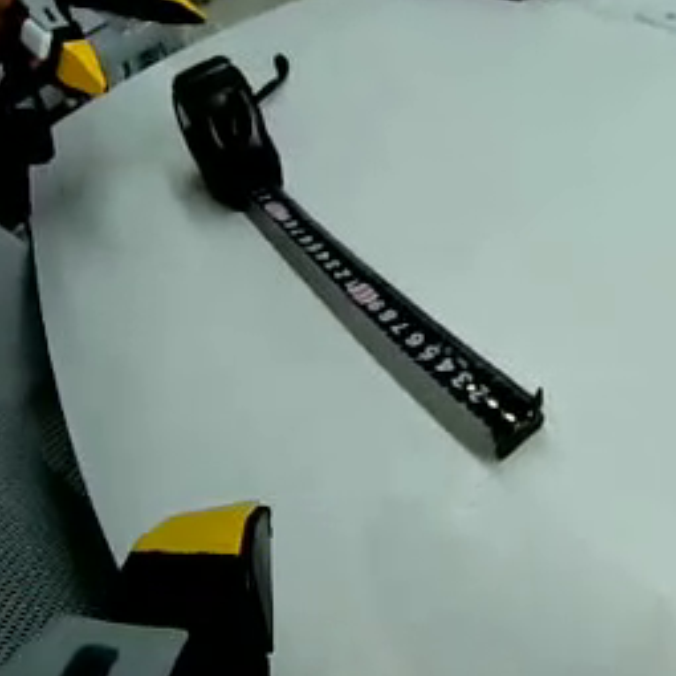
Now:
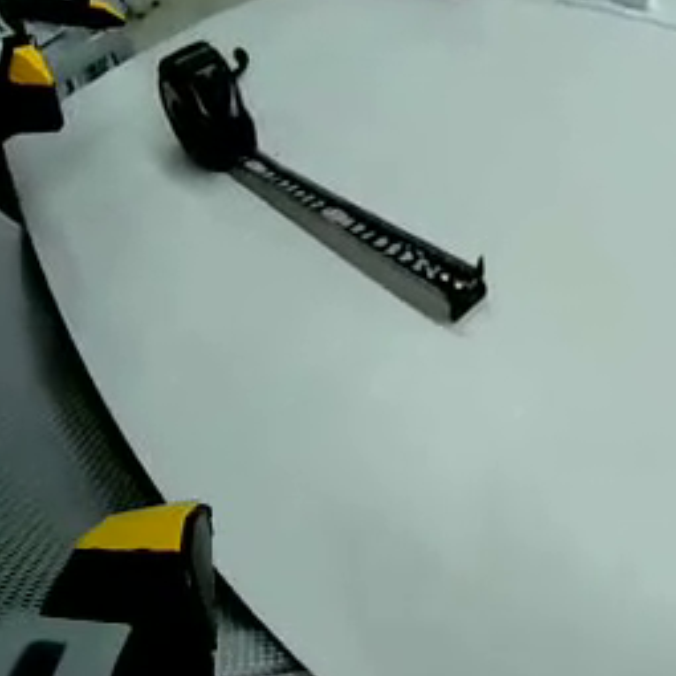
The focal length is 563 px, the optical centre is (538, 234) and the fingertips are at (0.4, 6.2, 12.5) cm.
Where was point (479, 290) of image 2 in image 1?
[535, 423]
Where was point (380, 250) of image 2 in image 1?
[412, 353]
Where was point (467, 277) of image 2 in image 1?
[522, 406]
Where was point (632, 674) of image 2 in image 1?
out of view
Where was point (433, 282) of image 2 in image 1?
[476, 409]
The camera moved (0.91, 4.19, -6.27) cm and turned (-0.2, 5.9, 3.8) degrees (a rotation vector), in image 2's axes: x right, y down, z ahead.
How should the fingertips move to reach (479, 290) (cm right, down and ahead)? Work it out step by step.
Same point in image 1: (535, 423)
Lens distortion: small
With the camera's turn undone = (535, 423) rotated by (0.2, -5.9, -3.8) degrees = (489, 423)
Parallax in y = 423 - 290 = 133 px
Pixels from centre = 423 - 234 = 189 px
Depth = (focal length * move down - pixels from centre * move ahead) / parallax = (563 * 4.19 - 189 * (-6.27)) / 133 = (2358.97 - (-1185.03)) / 133 = 3544 / 133 = 26.6 cm
Right of the camera = (x - centre x) * depth / focal length = (479 - 538) * 26.6 / 563 = -2.8 cm
Down from the camera = (y - centre y) * depth / focal length = (290 - 234) * 26.6 / 563 = 2.6 cm
From the fingertips = (right, down, depth) - fingertips = (-2.8, 2.6, 26.6) - (0.4, 6.2, 12.5) = (-3.2, -3.6, 14.1) cm
Between the fingers? no
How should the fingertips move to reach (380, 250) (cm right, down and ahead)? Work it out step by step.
Same point in image 1: (412, 353)
Lens distortion: small
With the camera's turn undone = (412, 353) rotated by (0.2, -5.9, -3.8) degrees = (358, 365)
Parallax in y = 365 - 250 = 115 px
Pixels from centre = 365 - 234 = 131 px
Depth = (focal length * move down - pixels from centre * move ahead) / parallax = (563 * 4.19 - 131 * (-6.27)) / 115 = (2358.97 - (-821.37)) / 115 = 3180.34 / 115 = 27.7 cm
Right of the camera ≈ -8.0 cm
Down from the camera ≈ 0.8 cm
From the fingertips = (right, down, depth) - fingertips = (-8.0, 0.8, 27.7) - (0.4, 6.2, 12.5) = (-8.4, -5.4, 15.2) cm
Between the fingers? no
